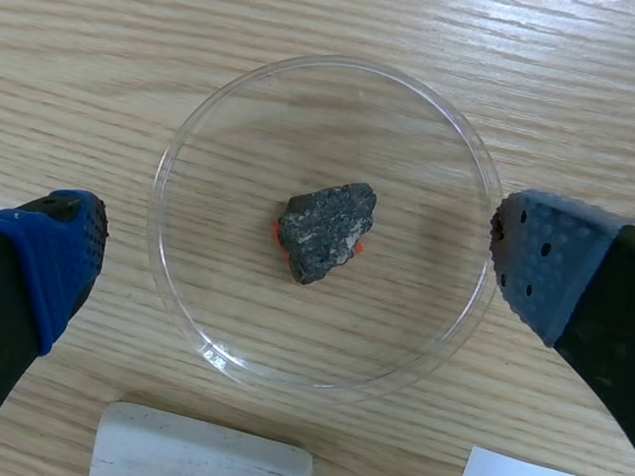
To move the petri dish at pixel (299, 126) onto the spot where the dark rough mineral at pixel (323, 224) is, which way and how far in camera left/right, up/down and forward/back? 0.6 cm to the right / 2.6 cm down / 0.5 cm back
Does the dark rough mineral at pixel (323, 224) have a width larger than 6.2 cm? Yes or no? no
